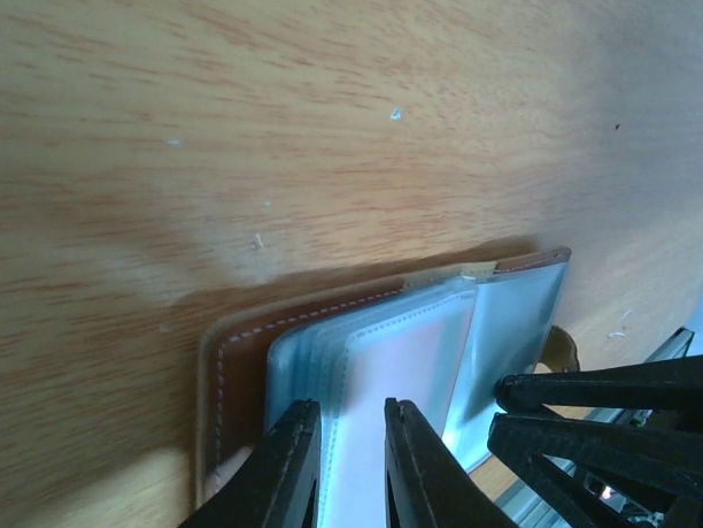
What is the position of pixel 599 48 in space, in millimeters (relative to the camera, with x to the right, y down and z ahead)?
(90, -78, 163)

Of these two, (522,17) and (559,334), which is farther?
(559,334)

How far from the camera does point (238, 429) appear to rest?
0.317 feet

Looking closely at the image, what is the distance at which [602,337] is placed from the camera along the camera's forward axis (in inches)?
11.96

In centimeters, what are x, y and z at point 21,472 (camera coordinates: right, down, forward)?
(-5.4, 3.4, 7.2)

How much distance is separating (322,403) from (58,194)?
66 mm

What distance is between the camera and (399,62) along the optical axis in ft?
0.33

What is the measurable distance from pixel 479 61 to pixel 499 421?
0.12m

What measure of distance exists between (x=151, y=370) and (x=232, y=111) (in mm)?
49

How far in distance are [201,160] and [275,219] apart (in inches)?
0.76

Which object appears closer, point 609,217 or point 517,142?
point 517,142

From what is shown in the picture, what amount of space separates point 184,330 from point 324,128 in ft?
0.16

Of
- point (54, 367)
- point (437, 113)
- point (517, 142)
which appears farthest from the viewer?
point (517, 142)

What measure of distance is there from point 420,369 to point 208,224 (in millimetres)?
76

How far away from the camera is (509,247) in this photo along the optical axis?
0.540 ft

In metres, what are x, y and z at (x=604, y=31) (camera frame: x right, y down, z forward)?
(0.091, -0.084, 0.161)

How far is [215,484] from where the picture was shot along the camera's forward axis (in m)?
0.10

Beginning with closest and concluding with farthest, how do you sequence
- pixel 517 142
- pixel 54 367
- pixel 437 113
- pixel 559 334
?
pixel 54 367, pixel 437 113, pixel 517 142, pixel 559 334

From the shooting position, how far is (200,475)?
9.7cm

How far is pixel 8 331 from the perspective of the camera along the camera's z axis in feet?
0.21

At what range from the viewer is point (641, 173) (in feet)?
0.80

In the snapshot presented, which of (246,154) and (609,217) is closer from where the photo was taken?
(246,154)

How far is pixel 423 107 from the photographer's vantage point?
10.9 centimetres
